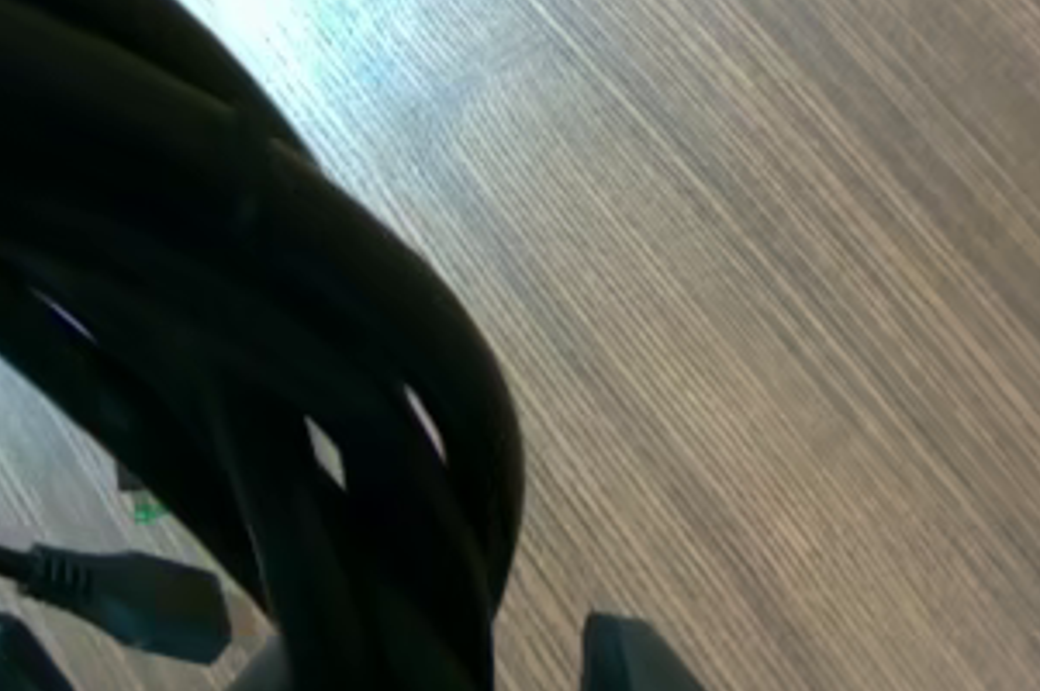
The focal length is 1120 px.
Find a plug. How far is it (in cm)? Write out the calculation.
Pixel: (146, 595)
Edges: (117, 637), (144, 555)
Size in pixels = sqrt((144 - 117)^2 + (637 - 555)^2) = 86 px
Physical size ≈ 1.9 cm
Depth = focal length * physical size / size in pixels = 1120 * 1.9 / 86 = 24.7 cm
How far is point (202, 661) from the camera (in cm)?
25.8
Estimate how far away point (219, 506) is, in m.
0.087
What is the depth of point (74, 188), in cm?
6.0
